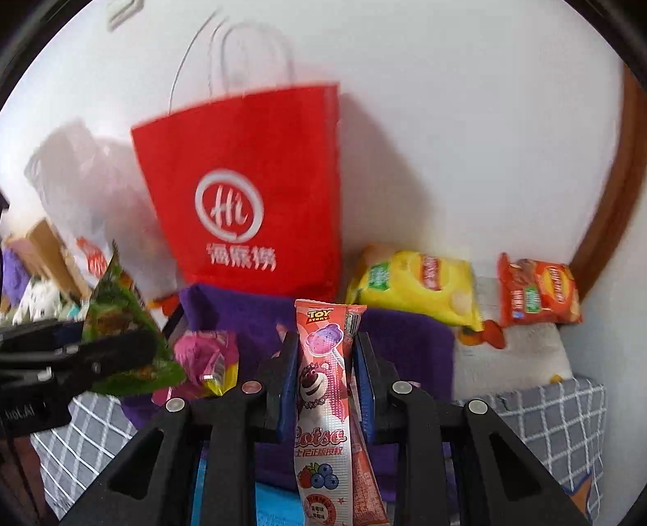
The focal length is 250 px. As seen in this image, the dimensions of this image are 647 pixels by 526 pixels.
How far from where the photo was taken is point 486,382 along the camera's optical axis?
0.770ft

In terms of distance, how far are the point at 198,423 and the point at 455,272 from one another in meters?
0.35

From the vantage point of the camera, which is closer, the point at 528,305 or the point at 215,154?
the point at 215,154

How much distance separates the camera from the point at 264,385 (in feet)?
0.25

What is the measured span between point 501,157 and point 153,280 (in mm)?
536

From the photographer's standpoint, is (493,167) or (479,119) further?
(493,167)

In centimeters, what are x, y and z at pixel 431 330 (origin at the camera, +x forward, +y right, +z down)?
(26.8, 12.5, 7.7)

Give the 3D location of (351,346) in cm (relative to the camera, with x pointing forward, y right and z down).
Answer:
(10.7, 1.2, 3.7)

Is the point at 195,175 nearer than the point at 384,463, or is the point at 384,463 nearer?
the point at 384,463

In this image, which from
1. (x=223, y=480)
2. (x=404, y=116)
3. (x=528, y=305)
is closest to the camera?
(x=223, y=480)

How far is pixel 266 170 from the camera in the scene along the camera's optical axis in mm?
217

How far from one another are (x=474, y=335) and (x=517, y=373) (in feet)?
0.29

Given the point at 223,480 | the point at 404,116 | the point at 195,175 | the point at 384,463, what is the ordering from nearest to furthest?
the point at 223,480
the point at 384,463
the point at 195,175
the point at 404,116

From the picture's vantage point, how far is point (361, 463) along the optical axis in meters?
0.07

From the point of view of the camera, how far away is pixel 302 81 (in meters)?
0.24

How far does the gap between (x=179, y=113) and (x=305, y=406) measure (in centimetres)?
26.1

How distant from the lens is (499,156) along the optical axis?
25.7 cm

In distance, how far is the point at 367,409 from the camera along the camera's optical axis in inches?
2.88

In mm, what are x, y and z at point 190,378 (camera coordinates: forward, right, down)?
(205, -131, 111)

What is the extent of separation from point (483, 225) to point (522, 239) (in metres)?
0.09

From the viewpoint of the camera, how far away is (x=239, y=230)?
10.60 inches

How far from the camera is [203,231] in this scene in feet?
0.92

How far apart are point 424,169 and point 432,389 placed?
26.4 centimetres
